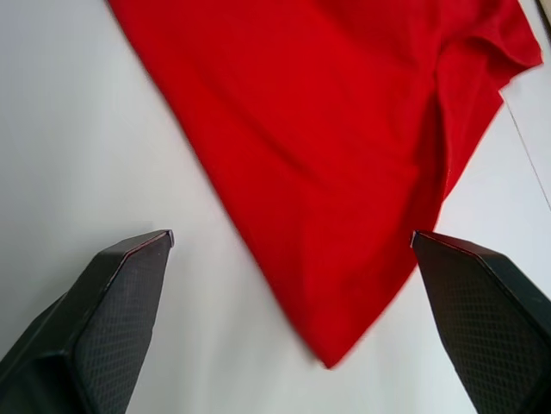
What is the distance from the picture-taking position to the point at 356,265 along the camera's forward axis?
0.141 metres

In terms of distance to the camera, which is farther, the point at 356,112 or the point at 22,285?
the point at 356,112

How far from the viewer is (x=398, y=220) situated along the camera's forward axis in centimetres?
16.3

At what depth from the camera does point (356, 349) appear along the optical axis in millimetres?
135

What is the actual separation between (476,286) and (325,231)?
70 millimetres

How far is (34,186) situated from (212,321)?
0.066 metres

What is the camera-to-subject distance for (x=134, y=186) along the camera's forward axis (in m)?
0.107

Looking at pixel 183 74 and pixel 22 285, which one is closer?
pixel 22 285

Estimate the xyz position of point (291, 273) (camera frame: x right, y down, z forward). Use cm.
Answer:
(0.6, 2.6, 12.7)

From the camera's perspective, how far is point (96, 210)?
0.099 meters

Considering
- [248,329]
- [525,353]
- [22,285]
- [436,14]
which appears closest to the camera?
[525,353]

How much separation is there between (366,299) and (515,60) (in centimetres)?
22.4

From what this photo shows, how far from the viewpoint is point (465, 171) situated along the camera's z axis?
9.00 inches

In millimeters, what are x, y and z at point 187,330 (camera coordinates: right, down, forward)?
(-28, 40, 106)

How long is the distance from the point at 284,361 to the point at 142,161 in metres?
0.085

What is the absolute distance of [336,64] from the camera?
0.169 meters

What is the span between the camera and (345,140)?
0.525 ft

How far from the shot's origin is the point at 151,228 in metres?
0.106

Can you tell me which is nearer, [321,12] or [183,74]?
[183,74]

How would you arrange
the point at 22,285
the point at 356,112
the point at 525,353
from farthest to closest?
the point at 356,112
the point at 22,285
the point at 525,353

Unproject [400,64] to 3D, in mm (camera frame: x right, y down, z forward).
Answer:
(68, -76, 186)

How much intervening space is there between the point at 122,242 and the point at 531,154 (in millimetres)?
341

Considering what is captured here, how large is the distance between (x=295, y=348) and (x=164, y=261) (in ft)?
0.203
